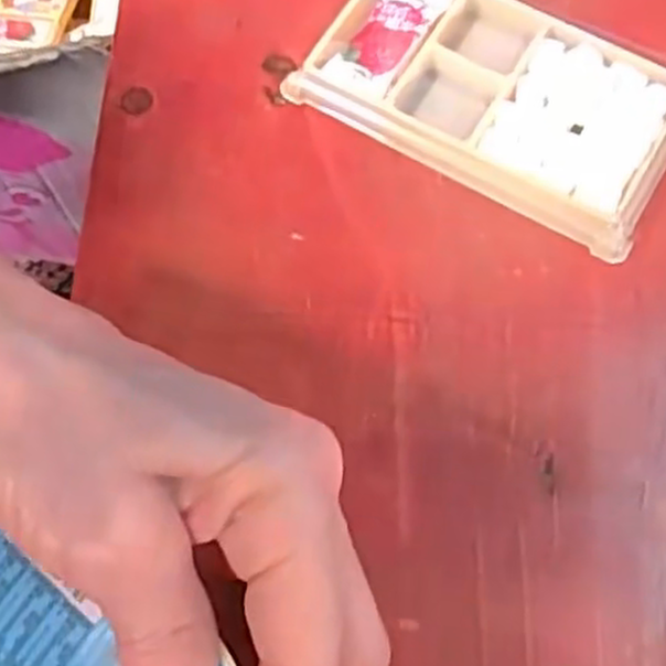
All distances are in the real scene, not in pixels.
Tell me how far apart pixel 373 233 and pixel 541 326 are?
0.067 m

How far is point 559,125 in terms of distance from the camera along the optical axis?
1.020 feet

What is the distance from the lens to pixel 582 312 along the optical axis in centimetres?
29.5

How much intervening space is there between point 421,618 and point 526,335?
0.323ft

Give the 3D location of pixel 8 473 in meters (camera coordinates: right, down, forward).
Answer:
(-0.063, 0.027, 0.165)

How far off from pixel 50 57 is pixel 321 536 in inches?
12.81

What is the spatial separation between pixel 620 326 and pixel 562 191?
0.166 ft

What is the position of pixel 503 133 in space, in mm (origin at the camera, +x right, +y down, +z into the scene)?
(61, -71, 307)

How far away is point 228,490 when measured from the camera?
17.0 centimetres

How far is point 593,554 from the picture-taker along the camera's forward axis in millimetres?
266

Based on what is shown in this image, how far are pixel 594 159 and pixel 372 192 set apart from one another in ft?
0.260

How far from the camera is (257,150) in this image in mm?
320

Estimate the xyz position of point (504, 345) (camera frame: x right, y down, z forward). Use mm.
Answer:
(58, 4, 291)

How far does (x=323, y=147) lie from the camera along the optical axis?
31.9 cm

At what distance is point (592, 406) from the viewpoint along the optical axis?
0.283 metres

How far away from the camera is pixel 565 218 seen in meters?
0.303

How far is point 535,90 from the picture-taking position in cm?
31.5

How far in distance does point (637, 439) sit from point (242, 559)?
0.518 ft
